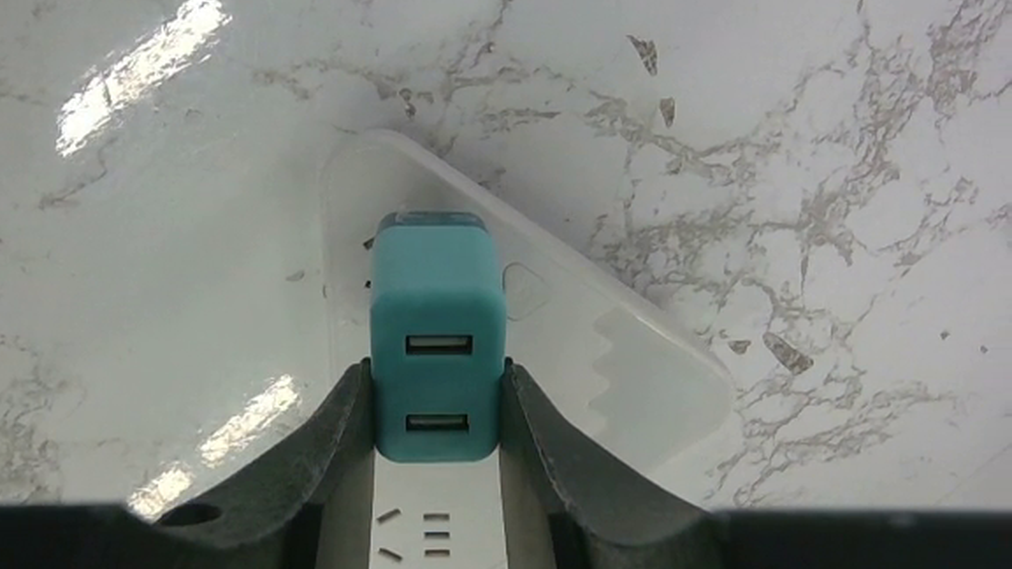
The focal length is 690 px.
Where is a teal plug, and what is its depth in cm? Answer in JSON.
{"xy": [436, 271], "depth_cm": 13.5}
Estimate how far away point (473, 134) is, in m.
0.212
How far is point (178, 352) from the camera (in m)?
0.211
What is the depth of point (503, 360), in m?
0.134
